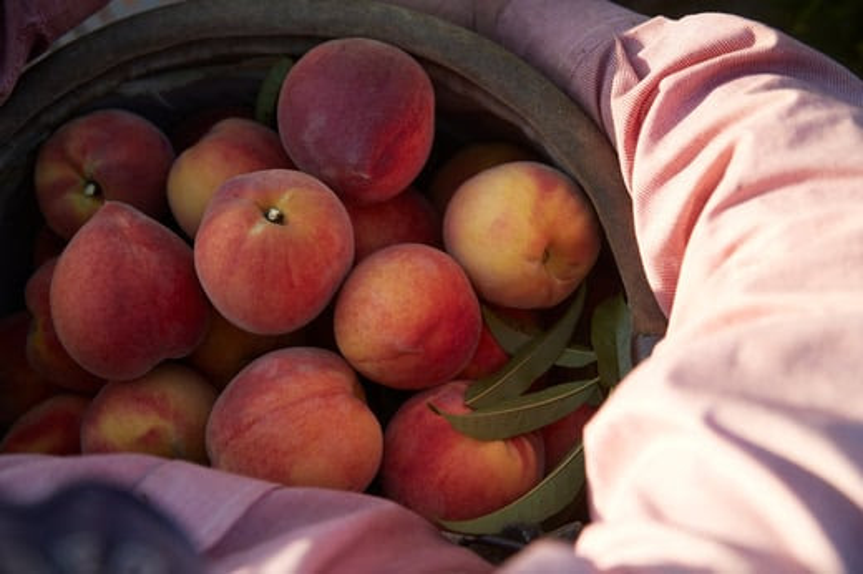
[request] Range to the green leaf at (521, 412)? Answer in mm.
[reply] I'd estimate 605 mm.
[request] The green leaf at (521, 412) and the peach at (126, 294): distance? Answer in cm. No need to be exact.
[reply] Straight line: 18 cm.
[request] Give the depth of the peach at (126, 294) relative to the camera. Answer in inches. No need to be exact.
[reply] I'd estimate 23 in.
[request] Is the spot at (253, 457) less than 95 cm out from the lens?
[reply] yes
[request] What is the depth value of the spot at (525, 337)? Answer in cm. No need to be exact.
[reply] That's 64 cm.
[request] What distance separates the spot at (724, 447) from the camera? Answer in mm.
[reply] Around 439 mm.
